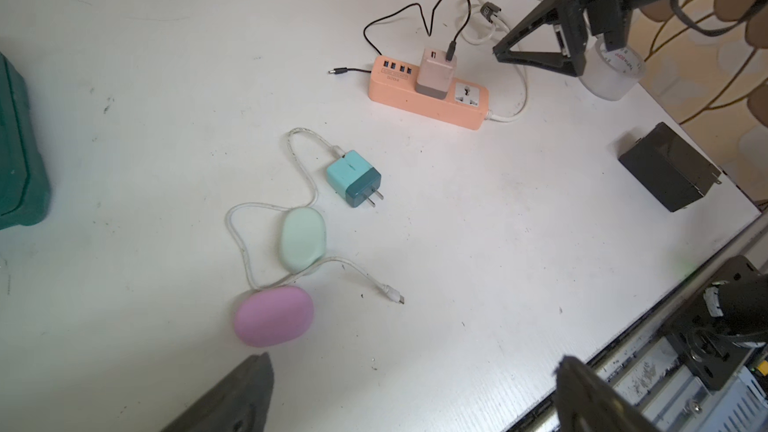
What is the distance that the fingertips are from the teal charger at <354, 177>? Tell me briefly.
Answer:
approx 22.7 cm
The orange power strip at <462, 110>, left of the hand or right of it? Answer in a sentence.
Answer:
It's right for the orange power strip at <462, 110>.
fingertips to the orange power strip at <462, 110>, forward component along the gripper's pointing direction only? Answer in a sentence.
Answer:
I'd say 32.7 cm.
In the picture from the camera on the wrist, what's the up/down difference between the orange power strip at <462, 110> and the gripper's direction line? Tell me briefly.
Answer:
1.9 cm up relative to the gripper axis.
